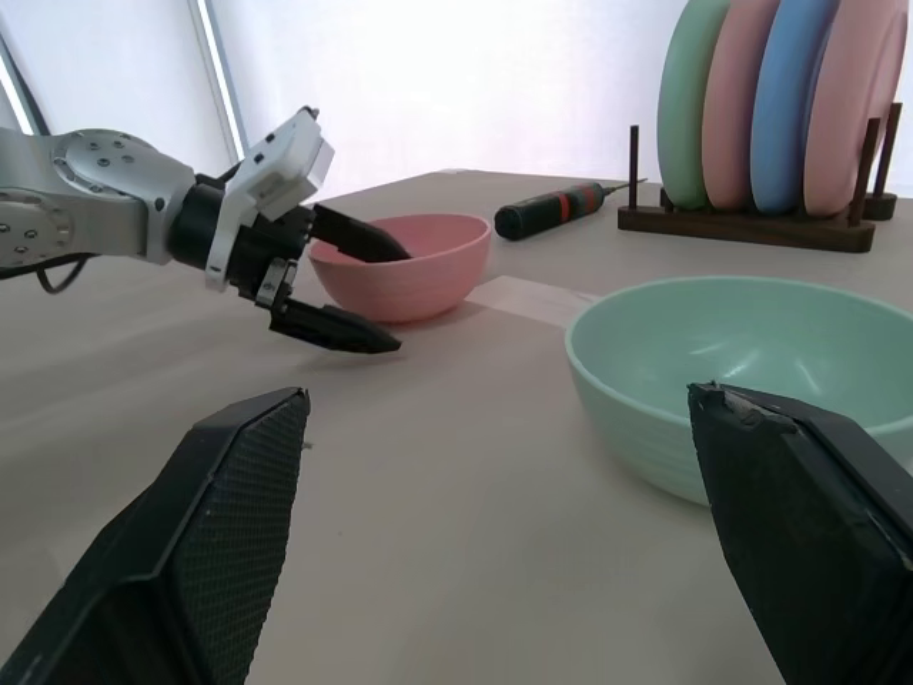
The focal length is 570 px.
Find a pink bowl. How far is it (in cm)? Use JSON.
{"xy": [432, 291], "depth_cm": 36.4}
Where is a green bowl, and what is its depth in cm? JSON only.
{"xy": [702, 324], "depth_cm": 26.9}
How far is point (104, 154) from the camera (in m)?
0.293
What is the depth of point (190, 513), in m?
0.061
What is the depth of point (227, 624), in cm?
6.7
